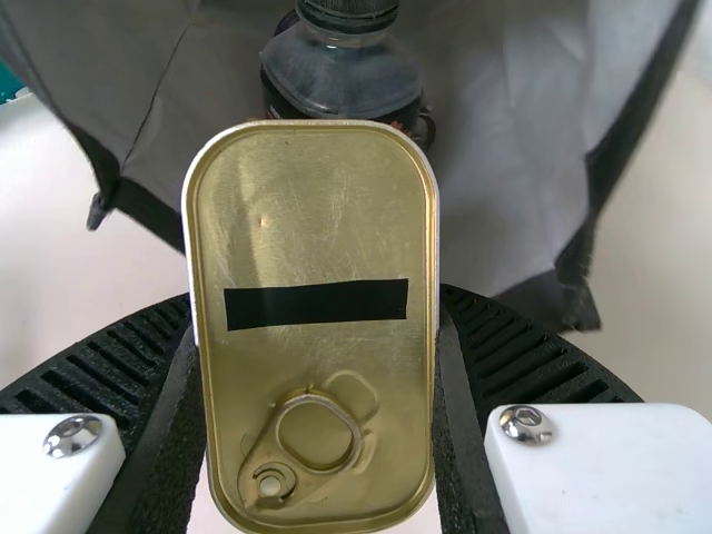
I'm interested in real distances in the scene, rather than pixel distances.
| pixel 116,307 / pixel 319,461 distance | 10 in |
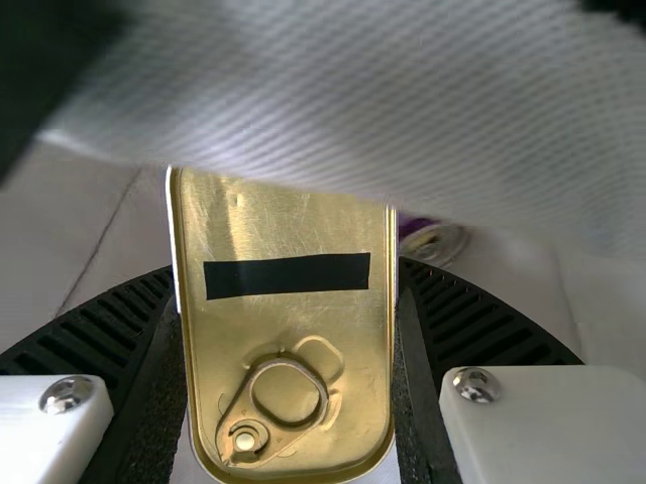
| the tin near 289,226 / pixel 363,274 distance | 1 in |
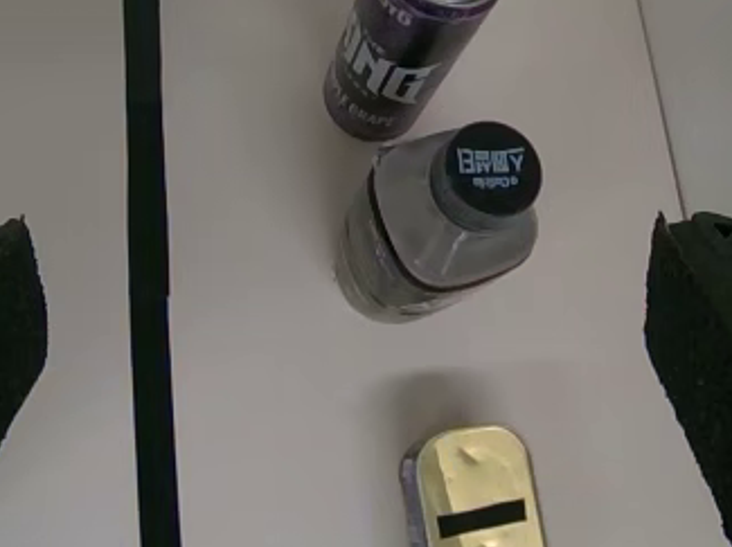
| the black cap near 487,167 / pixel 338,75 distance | 6 in |
